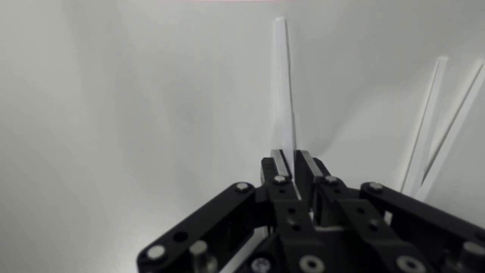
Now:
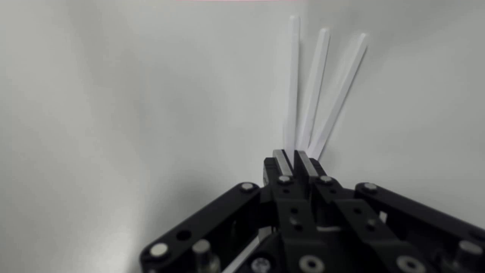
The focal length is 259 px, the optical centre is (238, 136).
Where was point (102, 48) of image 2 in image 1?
[201, 89]
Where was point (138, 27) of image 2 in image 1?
[239, 67]
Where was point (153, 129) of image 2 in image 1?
[246, 168]
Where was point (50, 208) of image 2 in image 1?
[134, 249]
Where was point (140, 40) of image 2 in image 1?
[240, 80]
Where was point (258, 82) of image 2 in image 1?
[361, 117]
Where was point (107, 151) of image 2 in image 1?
[196, 191]
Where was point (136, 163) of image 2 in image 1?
hidden
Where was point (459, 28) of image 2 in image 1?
out of view
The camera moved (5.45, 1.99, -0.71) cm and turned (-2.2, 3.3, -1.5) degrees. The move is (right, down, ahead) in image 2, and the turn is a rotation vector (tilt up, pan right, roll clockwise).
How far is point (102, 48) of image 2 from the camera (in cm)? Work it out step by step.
In image 1: (201, 89)
Lens distortion: small
With the camera's turn undone = (201, 89) rotated by (2.2, -3.3, 1.5) degrees = (187, 77)
Shift in x = 187 - 102 = 85 px
Pixels from centre = 187 - 238 = -51 px
Depth = (focal length * move right - pixels from centre * move ahead) / shift = (259 * 5.45 - (-51) * (-0.71)) / 85 = (1411.55 - 36.21) / 85 = 1375.34 / 85 = 16.2 cm
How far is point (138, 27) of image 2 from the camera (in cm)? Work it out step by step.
In image 1: (239, 67)
Lens distortion: small
With the camera's turn undone = (239, 67) rotated by (2.2, -3.3, 1.5) degrees = (226, 56)
Shift in x = 226 - 138 = 88 px
Pixels from centre = 226 - 238 = -12 px
Depth = (focal length * move right - pixels from centre * move ahead) / shift = (259 * 5.45 - (-12) * (-0.71)) / 88 = (1411.55 - 8.52) / 88 = 1403.03 / 88 = 15.9 cm
